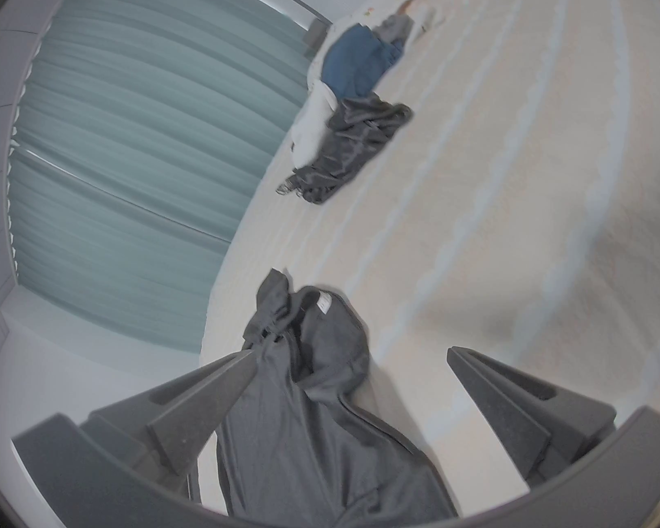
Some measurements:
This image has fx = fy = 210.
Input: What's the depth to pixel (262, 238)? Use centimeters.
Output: around 63.6cm
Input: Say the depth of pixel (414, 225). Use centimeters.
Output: around 18.4cm
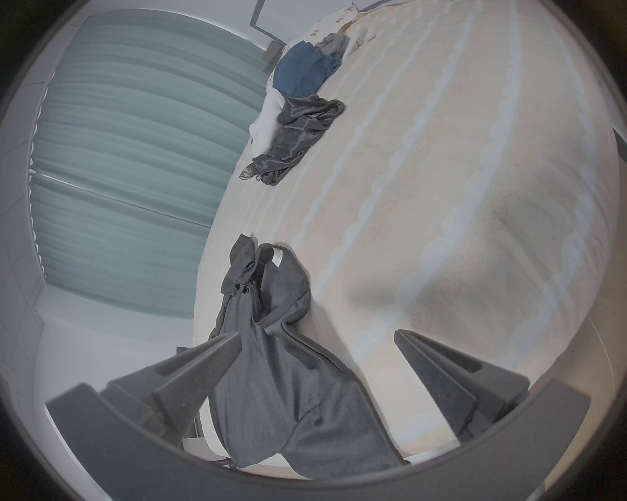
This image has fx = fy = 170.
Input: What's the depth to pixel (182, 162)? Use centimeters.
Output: around 112.9cm
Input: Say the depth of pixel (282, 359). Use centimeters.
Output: around 19.2cm
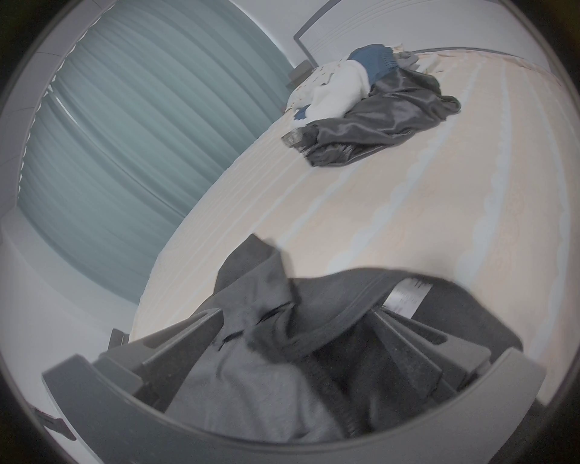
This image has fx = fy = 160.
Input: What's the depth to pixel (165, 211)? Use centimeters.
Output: around 125.2cm
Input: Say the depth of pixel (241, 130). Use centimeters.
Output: around 118.3cm
